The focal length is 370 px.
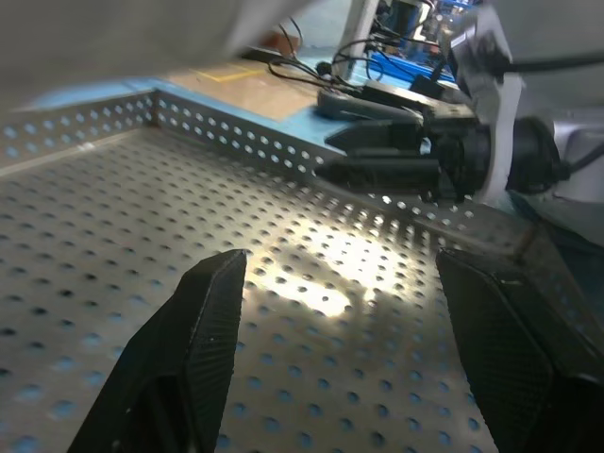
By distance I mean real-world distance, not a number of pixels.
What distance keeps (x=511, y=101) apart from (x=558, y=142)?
41mm

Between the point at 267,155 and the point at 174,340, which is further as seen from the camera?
the point at 267,155

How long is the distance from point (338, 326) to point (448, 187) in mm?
117

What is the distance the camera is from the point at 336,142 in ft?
1.125

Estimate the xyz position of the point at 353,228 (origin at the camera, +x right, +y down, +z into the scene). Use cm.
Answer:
(4.3, 0.0, 30.8)

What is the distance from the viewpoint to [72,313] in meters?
0.169

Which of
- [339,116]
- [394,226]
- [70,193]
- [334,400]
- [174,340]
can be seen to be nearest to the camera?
[174,340]

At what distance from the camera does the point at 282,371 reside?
6.70 inches

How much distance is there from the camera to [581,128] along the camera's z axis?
0.728ft

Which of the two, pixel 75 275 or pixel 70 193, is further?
pixel 70 193

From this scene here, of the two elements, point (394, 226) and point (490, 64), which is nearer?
point (490, 64)

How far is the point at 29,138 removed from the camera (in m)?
0.267

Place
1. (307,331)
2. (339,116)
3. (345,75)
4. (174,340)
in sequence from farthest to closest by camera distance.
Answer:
(345,75) > (339,116) > (307,331) > (174,340)

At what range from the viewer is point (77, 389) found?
14.0 centimetres

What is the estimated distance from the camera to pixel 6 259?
0.613ft

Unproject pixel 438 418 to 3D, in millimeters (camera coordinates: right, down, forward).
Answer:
(63, 88, 168)

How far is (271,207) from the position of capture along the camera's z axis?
30.8 centimetres

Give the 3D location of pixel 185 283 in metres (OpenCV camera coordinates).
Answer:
(-0.025, 0.012, 0.078)

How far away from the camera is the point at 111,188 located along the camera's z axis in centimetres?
27.0

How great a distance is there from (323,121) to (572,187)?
1.370 feet

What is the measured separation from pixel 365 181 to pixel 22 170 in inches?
9.54

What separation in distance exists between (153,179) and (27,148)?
0.089 meters

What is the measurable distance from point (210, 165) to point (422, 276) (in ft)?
0.695
